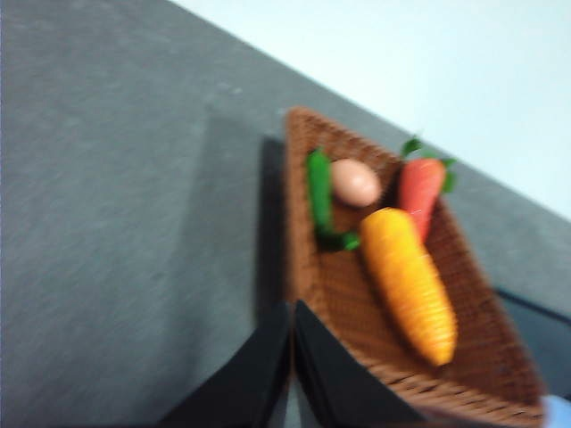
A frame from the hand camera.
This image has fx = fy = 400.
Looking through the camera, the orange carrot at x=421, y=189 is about 16 in away.
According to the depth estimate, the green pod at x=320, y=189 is 14 in from the camera.
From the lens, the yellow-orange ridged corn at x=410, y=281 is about 12 in away.
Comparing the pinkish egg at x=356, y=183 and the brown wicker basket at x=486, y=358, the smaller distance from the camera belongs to the brown wicker basket.
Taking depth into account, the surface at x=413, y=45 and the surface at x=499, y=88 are 8 in apart.
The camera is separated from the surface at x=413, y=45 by 27 in.
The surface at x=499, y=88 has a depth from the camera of 29 in.
